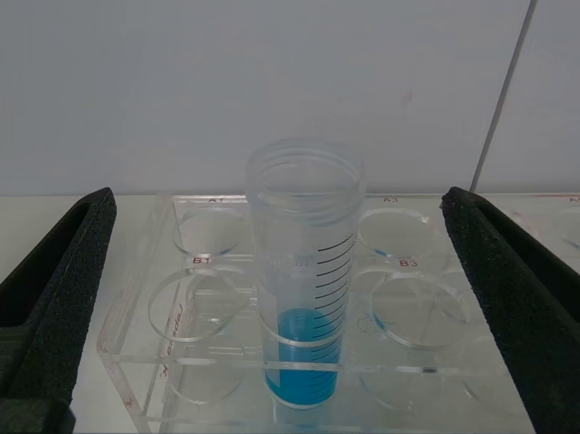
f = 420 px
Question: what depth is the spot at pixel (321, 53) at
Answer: Approx. 25.2 cm.

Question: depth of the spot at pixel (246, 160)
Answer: Approx. 29.9 cm.

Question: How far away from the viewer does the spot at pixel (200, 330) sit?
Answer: Approx. 21.7 cm.

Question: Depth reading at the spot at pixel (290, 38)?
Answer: Approx. 24.5 cm.

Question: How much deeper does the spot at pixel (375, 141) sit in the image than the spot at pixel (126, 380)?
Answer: Approx. 8.3 cm.

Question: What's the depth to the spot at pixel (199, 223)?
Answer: Approx. 28.5 cm.

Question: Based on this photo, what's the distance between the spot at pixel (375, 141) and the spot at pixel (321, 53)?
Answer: Approx. 7.5 cm.

